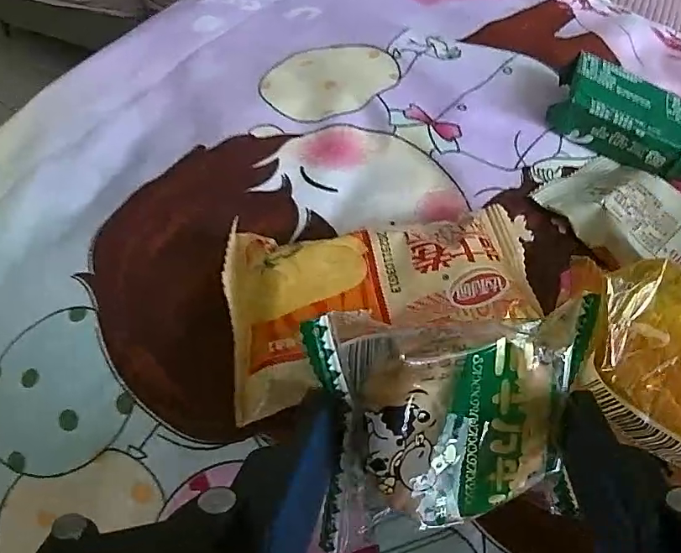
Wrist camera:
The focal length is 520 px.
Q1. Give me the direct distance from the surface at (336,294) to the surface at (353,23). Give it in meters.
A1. 0.193

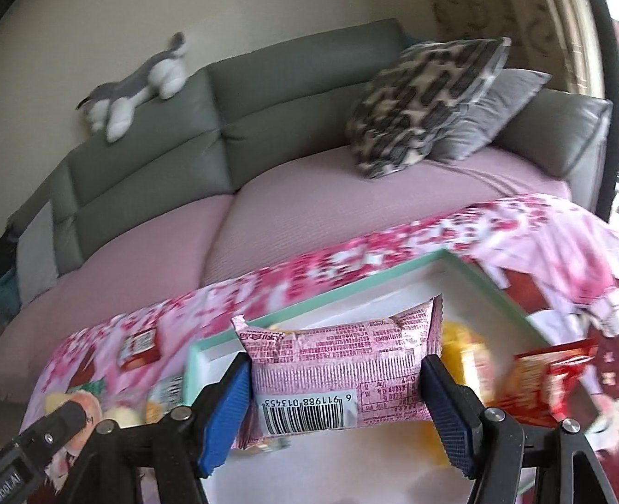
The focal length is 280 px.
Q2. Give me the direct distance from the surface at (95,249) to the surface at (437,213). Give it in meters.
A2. 1.254

